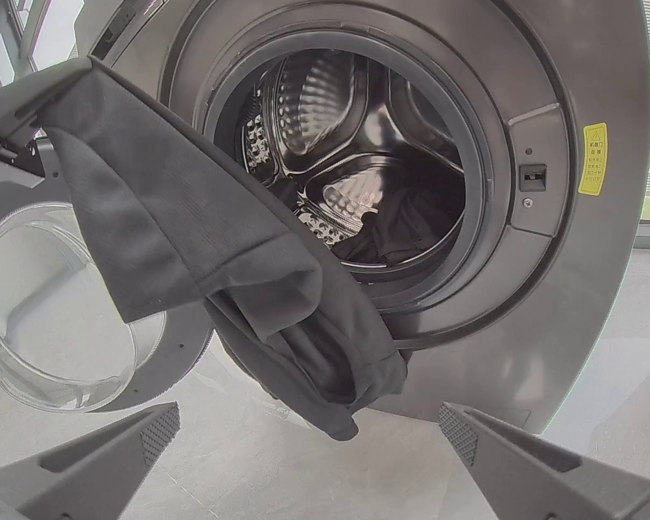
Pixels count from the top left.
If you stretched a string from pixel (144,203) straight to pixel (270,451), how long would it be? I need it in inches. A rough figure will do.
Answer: That's roughly 23 inches.
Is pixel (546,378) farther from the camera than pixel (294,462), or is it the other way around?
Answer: Pixel (294,462) lies farther out.
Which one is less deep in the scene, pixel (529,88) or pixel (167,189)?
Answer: It's pixel (167,189).
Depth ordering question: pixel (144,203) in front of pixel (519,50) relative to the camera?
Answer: yep
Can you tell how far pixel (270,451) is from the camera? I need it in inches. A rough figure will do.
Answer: That's 20 inches.
